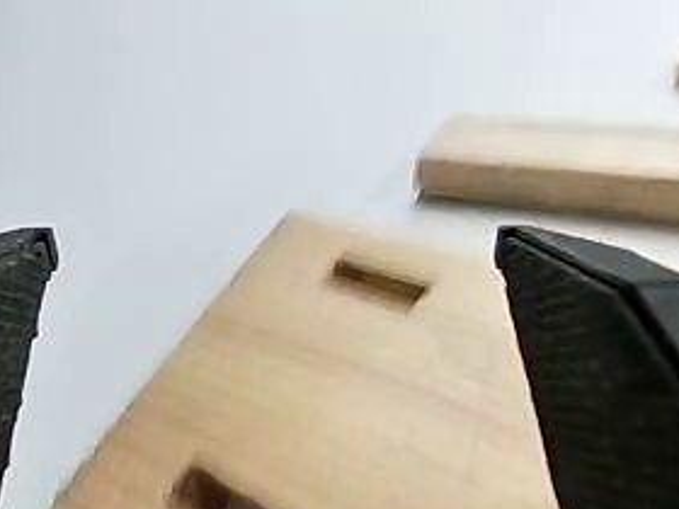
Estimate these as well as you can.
Q1. What is the distance between the camera and pixel [168, 389]?
a: 14 centimetres b: 24 centimetres
A1. b

Q2. Report the depth value at pixel [668, 435].
a: 12 centimetres b: 7 centimetres
A2. b

Q3. How much distance separates the camera from pixel [384, 333]?
a: 17 centimetres b: 24 centimetres c: 33 centimetres
A3. b

